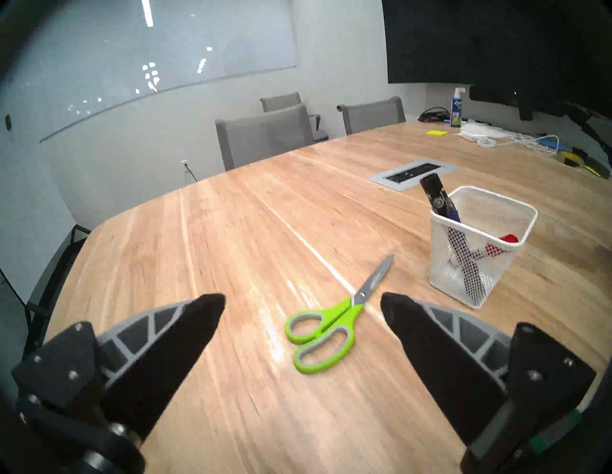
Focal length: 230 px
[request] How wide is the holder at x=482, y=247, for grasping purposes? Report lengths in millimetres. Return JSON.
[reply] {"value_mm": 89}
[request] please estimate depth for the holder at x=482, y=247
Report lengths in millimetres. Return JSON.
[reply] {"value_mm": 203}
